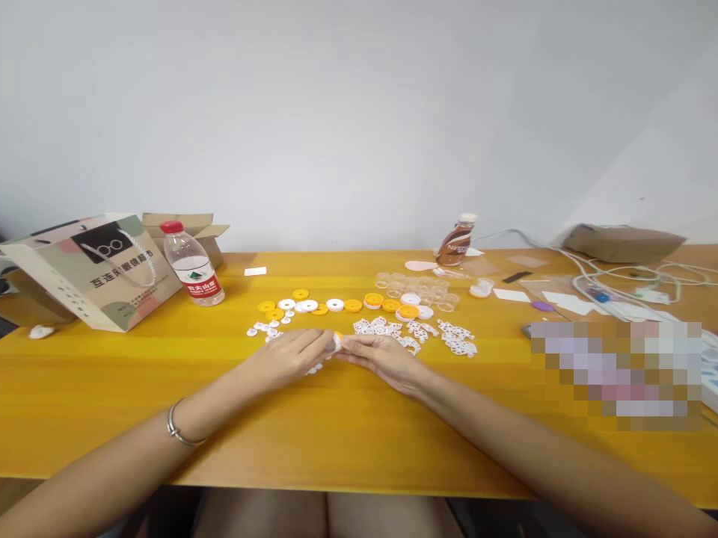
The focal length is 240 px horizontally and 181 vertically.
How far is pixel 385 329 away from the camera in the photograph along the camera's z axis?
1.359ft

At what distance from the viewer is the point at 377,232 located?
126.5 centimetres

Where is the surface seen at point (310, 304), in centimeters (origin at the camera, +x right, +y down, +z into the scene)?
(-9.6, 9.4, 45.4)

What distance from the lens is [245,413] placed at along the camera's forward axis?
0.856 ft

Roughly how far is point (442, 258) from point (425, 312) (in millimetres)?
250

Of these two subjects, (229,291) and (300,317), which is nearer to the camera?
(300,317)

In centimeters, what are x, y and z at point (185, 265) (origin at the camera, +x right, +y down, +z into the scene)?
(-30.4, -0.8, 36.4)

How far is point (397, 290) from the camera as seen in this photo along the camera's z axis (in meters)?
0.528

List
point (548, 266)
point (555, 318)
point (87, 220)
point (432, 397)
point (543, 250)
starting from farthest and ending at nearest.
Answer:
point (543, 250)
point (548, 266)
point (555, 318)
point (87, 220)
point (432, 397)

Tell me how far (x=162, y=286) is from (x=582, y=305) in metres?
0.827

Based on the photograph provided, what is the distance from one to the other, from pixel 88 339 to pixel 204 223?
388 millimetres

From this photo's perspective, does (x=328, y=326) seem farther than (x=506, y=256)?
No

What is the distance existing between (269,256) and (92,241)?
37.9 centimetres

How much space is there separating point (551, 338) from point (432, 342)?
0.602 feet

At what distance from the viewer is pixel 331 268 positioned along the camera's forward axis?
602 millimetres

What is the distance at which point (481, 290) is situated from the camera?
53.0 cm

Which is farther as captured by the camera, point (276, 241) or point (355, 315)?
point (276, 241)

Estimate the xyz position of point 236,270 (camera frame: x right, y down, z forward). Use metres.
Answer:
(-0.317, 0.007, 0.563)

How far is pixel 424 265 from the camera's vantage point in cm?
62.9

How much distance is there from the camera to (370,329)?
41.2cm

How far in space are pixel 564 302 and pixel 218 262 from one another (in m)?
0.765

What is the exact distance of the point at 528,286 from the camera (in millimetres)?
588

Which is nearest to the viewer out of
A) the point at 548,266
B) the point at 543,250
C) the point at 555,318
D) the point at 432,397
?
the point at 432,397
